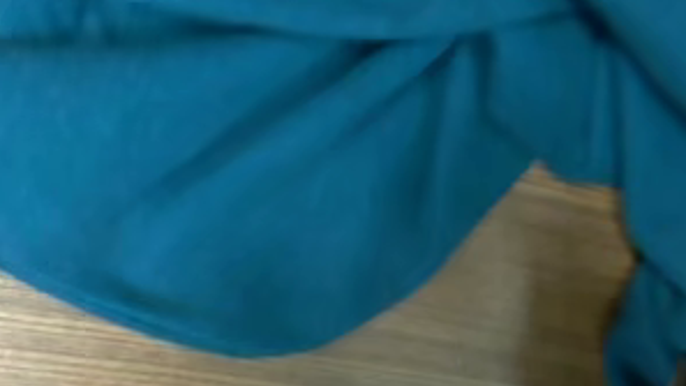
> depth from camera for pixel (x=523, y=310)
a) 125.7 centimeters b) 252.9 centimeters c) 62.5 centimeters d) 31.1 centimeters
d
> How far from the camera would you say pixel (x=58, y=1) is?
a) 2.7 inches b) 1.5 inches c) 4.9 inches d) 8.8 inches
d
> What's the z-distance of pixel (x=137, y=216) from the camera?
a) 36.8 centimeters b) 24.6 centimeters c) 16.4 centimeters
b
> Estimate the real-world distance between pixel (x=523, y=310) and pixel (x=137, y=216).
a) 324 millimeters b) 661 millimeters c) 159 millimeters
c
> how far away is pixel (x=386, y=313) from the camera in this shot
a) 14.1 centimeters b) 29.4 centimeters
b
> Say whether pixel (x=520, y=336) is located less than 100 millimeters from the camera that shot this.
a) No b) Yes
a
